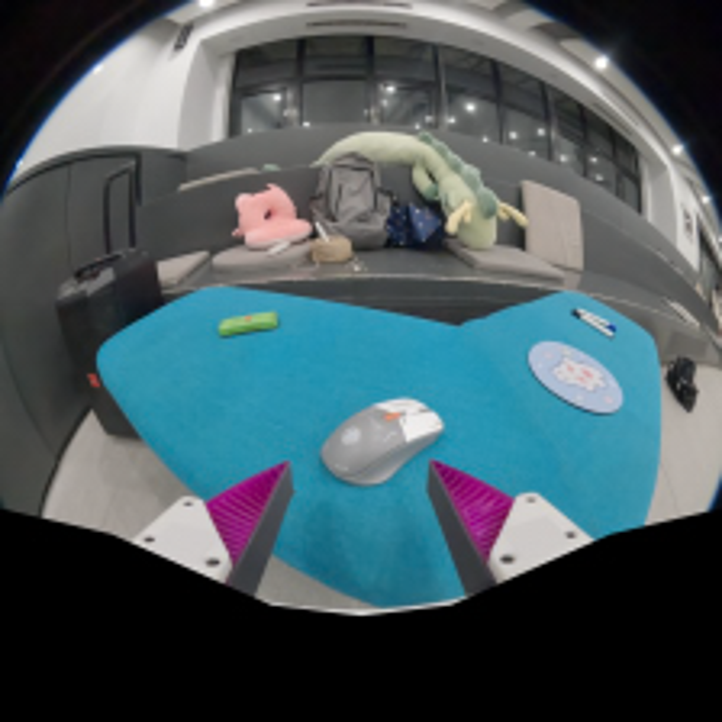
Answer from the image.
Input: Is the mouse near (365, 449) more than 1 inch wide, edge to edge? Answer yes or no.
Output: yes
